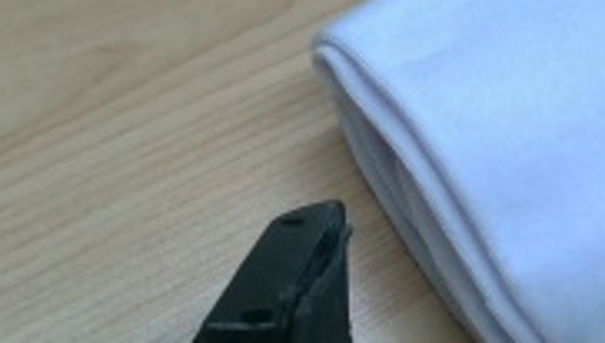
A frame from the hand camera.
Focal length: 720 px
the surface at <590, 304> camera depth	11.2 cm
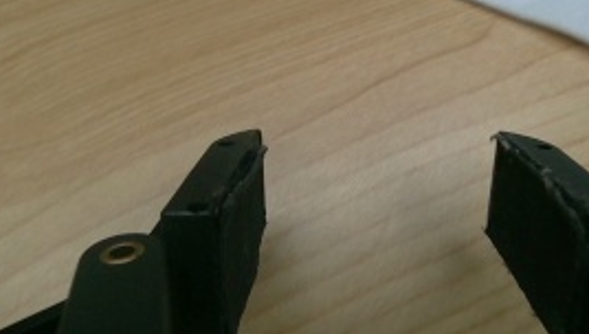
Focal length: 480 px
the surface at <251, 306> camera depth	10.9 cm
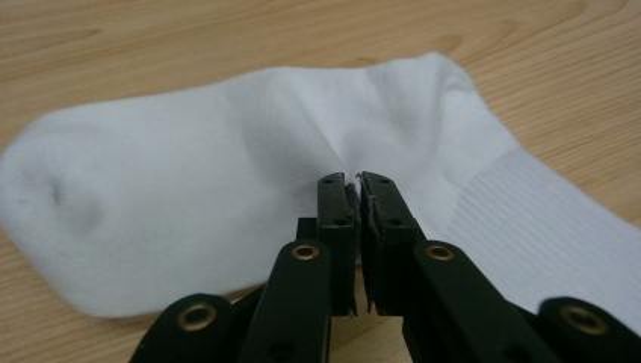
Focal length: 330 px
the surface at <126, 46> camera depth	15.2 cm
